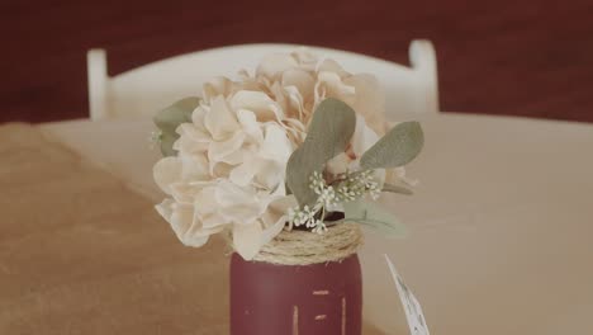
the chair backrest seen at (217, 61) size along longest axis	41.1 cm.
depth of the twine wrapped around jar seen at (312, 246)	116.1 cm.
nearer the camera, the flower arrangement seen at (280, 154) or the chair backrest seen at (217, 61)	The flower arrangement.
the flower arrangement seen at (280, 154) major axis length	17.5 cm.
